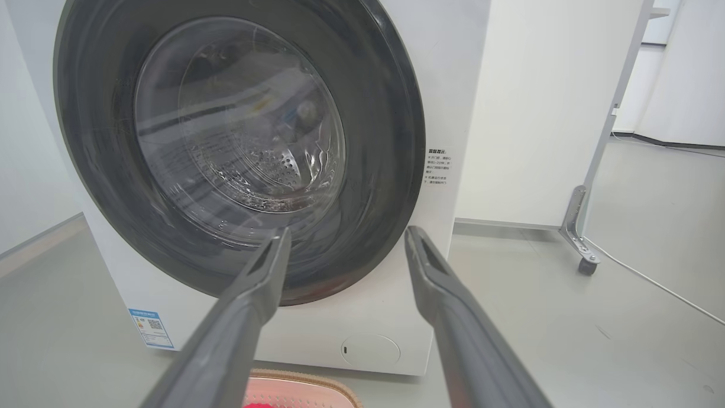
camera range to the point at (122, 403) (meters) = 0.50
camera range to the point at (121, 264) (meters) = 0.50
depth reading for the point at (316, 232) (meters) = 0.43
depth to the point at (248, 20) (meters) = 0.34
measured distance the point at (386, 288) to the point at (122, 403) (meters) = 0.56
